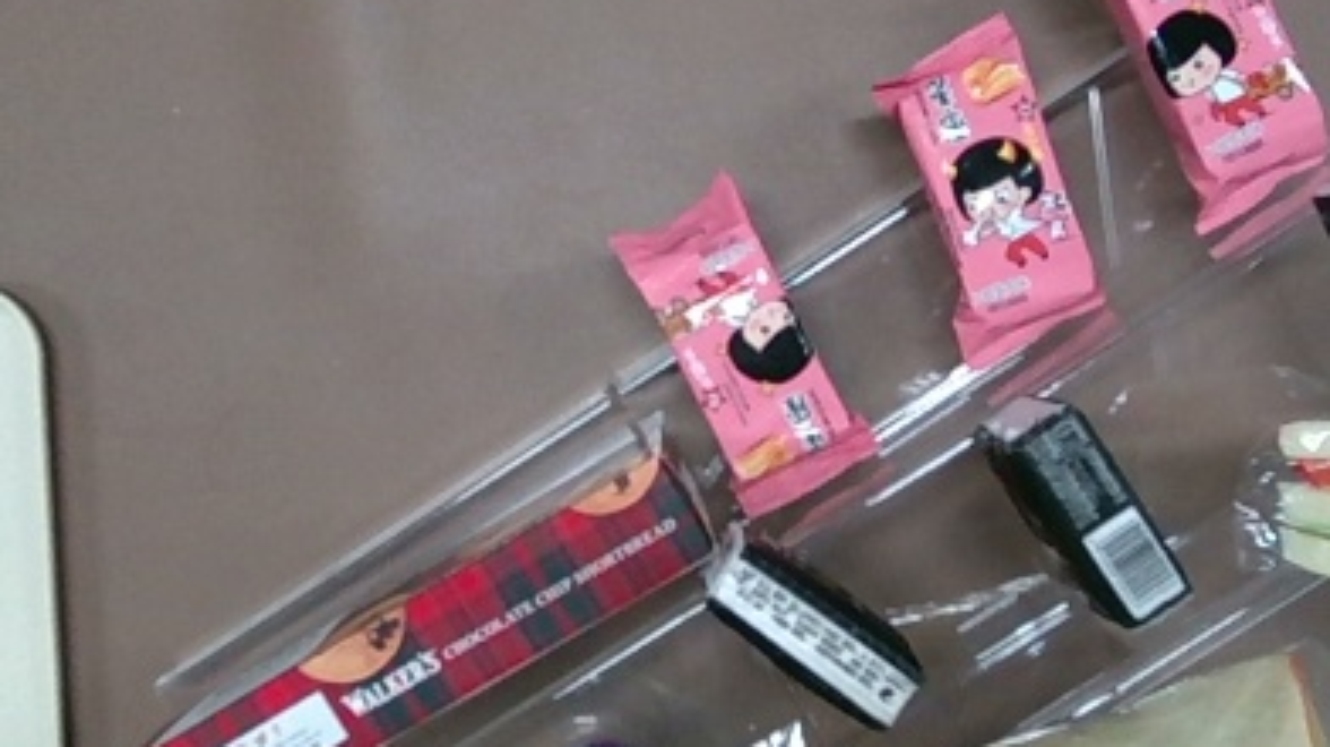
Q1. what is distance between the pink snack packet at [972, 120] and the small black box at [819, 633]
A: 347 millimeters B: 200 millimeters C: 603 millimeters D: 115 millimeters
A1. B

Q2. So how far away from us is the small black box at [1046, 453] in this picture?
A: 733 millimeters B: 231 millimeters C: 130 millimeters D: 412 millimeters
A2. D

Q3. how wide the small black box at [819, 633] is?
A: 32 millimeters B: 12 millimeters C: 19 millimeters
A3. A

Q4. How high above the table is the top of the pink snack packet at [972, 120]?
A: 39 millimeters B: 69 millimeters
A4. B

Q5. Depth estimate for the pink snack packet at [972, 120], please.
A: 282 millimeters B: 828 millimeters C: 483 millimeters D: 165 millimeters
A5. C

